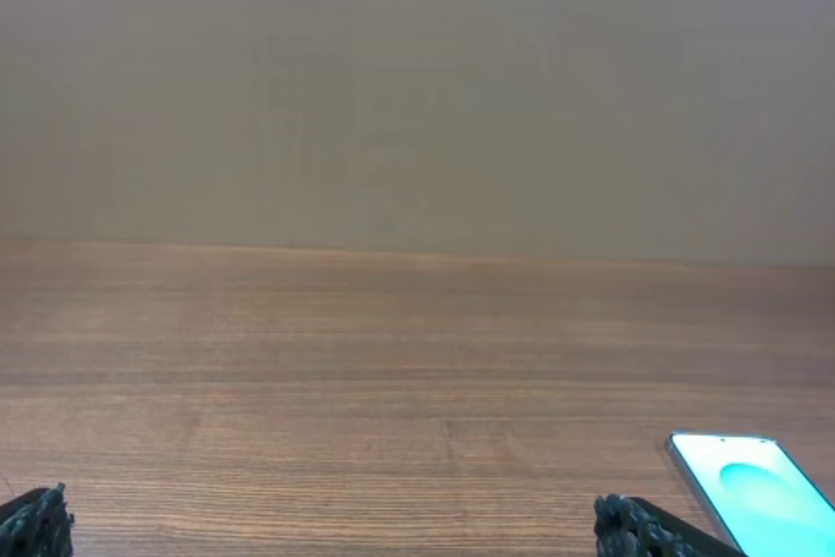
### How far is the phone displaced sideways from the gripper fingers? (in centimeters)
Around 23.8 cm to the right.

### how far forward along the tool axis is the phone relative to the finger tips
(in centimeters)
The phone is 15.8 cm ahead.

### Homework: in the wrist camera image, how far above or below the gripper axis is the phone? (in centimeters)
Looks like 16.3 cm down.

